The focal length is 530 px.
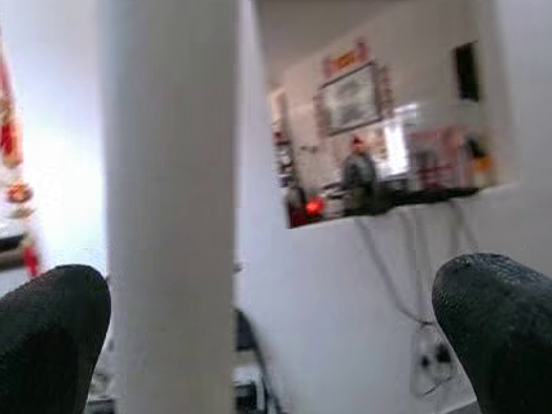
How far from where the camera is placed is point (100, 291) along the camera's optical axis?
3.63 inches

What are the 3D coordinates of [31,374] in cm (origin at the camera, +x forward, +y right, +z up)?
(6.5, -3.2, -2.2)

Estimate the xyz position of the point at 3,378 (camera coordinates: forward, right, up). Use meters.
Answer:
(0.060, -0.033, -0.021)

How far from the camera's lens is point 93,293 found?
0.291 ft

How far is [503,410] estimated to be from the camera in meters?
0.081

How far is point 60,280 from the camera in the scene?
84mm

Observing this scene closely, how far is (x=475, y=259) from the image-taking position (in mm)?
101

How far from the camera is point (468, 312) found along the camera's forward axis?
0.300 feet

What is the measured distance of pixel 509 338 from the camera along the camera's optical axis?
0.256 ft

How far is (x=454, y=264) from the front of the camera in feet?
0.341

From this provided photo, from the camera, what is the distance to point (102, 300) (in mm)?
93

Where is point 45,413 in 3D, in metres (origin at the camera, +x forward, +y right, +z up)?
(0.069, -0.032, -0.029)
